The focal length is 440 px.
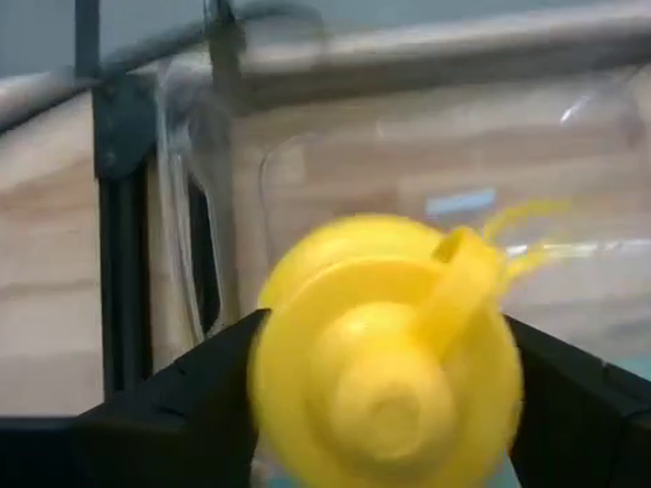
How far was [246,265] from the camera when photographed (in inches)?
10.53

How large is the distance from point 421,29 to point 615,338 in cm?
20.9

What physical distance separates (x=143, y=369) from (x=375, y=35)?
23.5cm

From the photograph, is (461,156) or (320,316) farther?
(461,156)

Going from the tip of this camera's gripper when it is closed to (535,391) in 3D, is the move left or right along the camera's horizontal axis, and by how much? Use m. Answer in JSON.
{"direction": "right", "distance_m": 0.026}

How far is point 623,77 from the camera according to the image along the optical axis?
0.257 meters

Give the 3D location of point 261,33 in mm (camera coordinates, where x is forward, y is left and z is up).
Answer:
(265, 39, 127)

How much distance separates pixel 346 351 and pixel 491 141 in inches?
8.53

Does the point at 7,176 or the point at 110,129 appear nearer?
the point at 110,129

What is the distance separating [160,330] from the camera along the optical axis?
0.842 ft

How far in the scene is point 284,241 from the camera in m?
0.267

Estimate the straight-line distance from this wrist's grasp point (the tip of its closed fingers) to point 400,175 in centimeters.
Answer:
17.0

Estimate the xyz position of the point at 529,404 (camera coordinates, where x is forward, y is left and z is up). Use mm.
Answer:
(80, -38, -30)

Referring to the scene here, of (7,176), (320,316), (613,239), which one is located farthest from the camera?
(7,176)

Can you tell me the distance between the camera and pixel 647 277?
24.3cm

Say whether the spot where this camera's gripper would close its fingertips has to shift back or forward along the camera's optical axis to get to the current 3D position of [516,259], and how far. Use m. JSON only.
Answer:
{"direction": "forward", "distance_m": 0.141}

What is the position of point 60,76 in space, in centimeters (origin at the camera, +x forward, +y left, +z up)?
(28.6, 17.1, 10.8)

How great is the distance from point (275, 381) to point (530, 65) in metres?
0.254

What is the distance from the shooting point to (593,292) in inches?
9.65

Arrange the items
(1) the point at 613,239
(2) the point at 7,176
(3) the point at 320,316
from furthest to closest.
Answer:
1. (2) the point at 7,176
2. (1) the point at 613,239
3. (3) the point at 320,316

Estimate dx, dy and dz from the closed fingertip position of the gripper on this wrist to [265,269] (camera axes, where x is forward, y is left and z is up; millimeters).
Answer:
(156, 49, 5)

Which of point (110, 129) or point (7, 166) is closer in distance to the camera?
point (110, 129)

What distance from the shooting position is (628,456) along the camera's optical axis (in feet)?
0.186

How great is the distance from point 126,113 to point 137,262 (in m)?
0.088

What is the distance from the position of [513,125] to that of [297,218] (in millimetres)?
141

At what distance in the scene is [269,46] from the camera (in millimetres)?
263

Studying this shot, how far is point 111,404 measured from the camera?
6.2 centimetres
